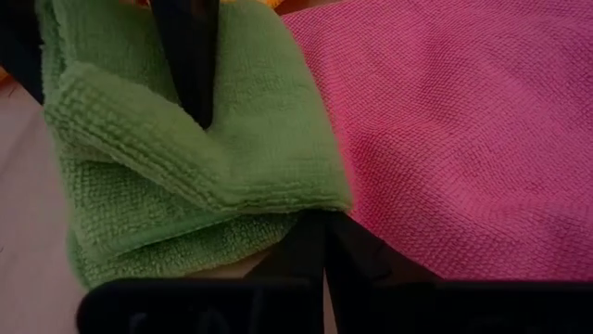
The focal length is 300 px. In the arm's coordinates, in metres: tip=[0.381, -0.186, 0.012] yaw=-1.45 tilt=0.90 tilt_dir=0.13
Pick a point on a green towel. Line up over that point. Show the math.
Green towel: at (186, 194)
Going straight down, the gripper lands at: (326, 221)
Error right in the picture ≈ -0.046 m
Error up in the picture ≈ 0.003 m
Picture right, in the arm's axes = (cos(yaw), sin(yaw)) = (cos(-1.45), sin(-1.45)) = (0.121, -0.993)
Picture up, in the arm's axes = (-sin(yaw), cos(yaw)) = (0.993, 0.121)
Move = error right * picture right + error up * picture up = -0.046 * (0.121, -0.993) + 0.003 * (0.993, 0.121) = (-0.003, 0.046) m
New position = tip + move = (0.381, -0.186) + (-0.003, 0.046) = (0.378, -0.140) m
Distance to move = sqrt((-0.003)^2 + 0.046^2) = 0.046 m
Lined up to begin with (within 0.02 m)? 0.046 >= 0.02, so no
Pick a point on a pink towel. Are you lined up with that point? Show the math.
Pink towel: at (454, 78)
Going straight down, the gripper lands at: (326, 221)
Error right in the picture ≈ 0.064 m
Error up in the picture ≈ 0.068 m
Picture right, in the arm's axes = (cos(yaw), sin(yaw)) = (cos(-1.45), sin(-1.45)) = (0.121, -0.993)
Picture up, in the arm's axes = (-sin(yaw), cos(yaw)) = (0.993, 0.121)
Move = error right * picture right + error up * picture up = 0.064 * (0.121, -0.993) + 0.068 * (0.993, 0.121) = (0.075, -0.055) m
New position = tip + move = (0.381, -0.186) + (0.075, -0.055) = (0.456, -0.241) m
Distance to move = sqrt(0.075^2 + (-0.055)^2) = 0.093 m
Lined up (within 0.02 m)? 0.093 >= 0.02, so no
